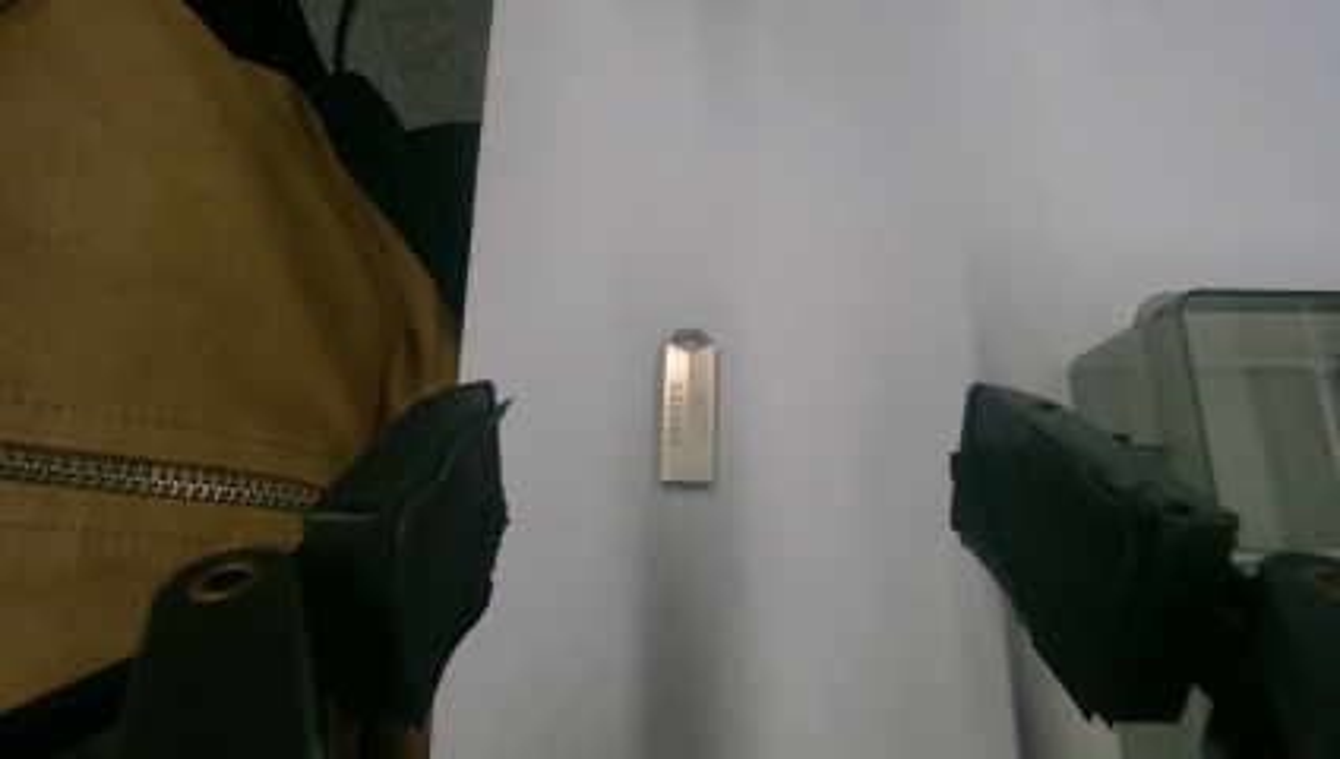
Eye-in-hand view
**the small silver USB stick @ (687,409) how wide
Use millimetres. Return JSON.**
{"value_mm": 13}

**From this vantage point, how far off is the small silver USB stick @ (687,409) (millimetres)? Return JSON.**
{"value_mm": 167}

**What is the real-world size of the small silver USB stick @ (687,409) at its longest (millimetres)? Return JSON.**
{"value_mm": 38}

